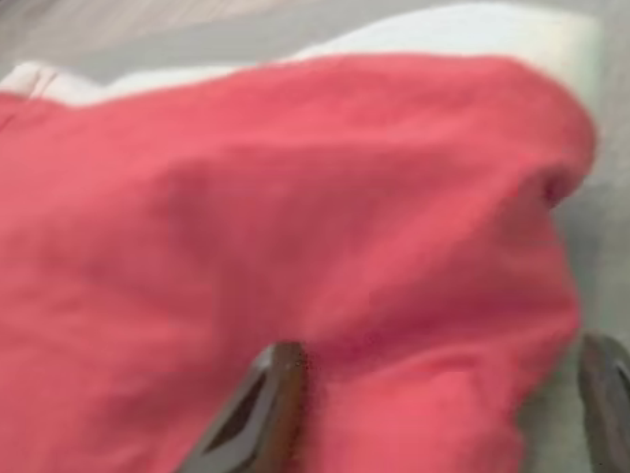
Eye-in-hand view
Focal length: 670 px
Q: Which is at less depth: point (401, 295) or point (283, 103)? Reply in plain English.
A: In the depth comparison of point (401, 295) and point (283, 103), the closer one is point (401, 295).
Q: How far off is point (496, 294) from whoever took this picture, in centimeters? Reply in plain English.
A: The camera is separated from point (496, 294) by 9.8 cm.
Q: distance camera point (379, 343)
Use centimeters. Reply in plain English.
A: The camera sees point (379, 343) at a depth of 10.1 cm.
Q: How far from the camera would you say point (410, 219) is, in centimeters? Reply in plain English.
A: Relative to the camera, point (410, 219) sits at a depth of 10.0 cm.
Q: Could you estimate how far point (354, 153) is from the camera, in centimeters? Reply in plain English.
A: In this image, the depth of point (354, 153) is roughly 10.3 cm.
